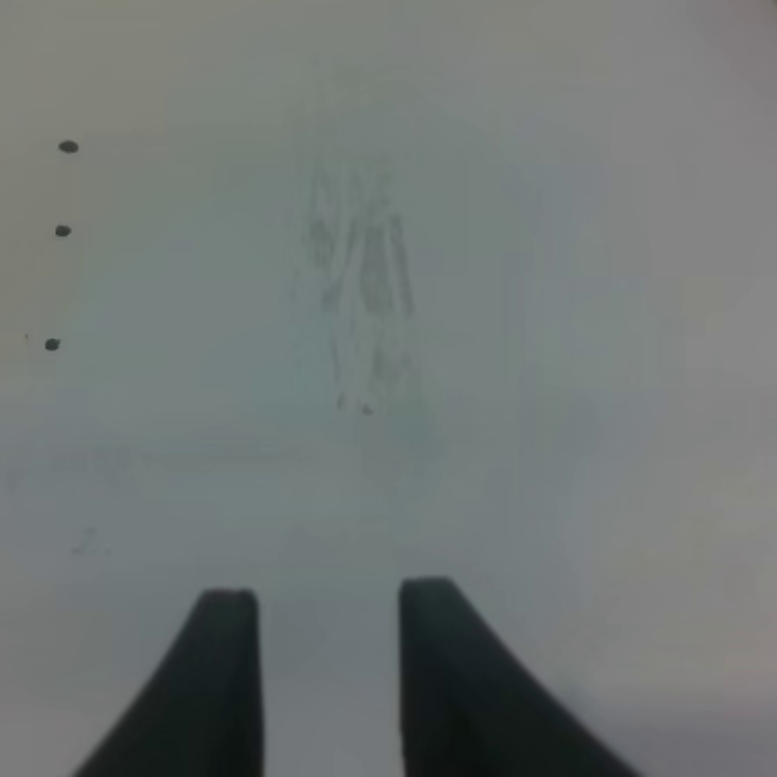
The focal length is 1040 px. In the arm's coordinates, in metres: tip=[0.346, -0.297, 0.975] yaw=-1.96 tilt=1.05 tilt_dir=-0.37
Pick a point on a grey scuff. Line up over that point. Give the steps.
Grey scuff: at (357, 289)
Where the gripper would land: below the image
Gap right in the image ≈ 0.024 m
Gap up in the image ≈ 0.273 m
Image right, in the arm's axes = (cos(yaw), sin(yaw)) = (cos(-1.96), sin(-1.96)) = (-0.379, -0.925)
Image up, in the arm's axes = (-sin(yaw), cos(yaw)) = (0.925, -0.379)
Move = gap right × image right + gap up × image up = 0.024 × (-0.379, -0.925) + 0.273 × (0.925, -0.379) = (0.243, -0.126) m
Target = tip + move = (0.346, -0.297) + (0.243, -0.126) = (0.589, -0.423) m
Length of the move = √(0.243² + (-0.126)²) = 0.274 m
Lined up already (within 0.02 m)? 0.274 ≥ 0.02, so no
